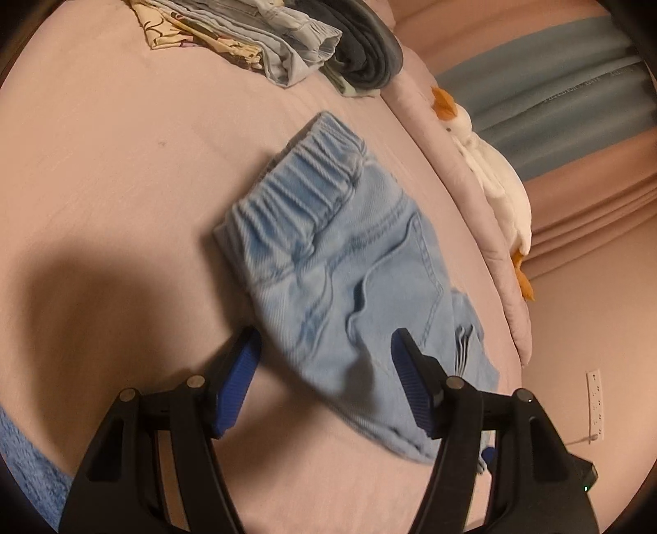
camera-to-pixel column 267, row 254 distance: 9.9 cm
which farther pixel column 309, row 475 vs pixel column 491, row 169: Pixel column 491, row 169
straight-line distance pixel column 491, row 169 to pixel column 309, row 475: 86.5 cm
closer one (pixel column 246, row 190, pixel column 145, row 141): Pixel column 145, row 141
pixel column 252, row 374 observed depth: 9.2 cm
depth reading for pixel column 233, row 150: 12.7 cm
pixel column 252, row 374 to pixel column 145, row 141 dist: 11.9 cm
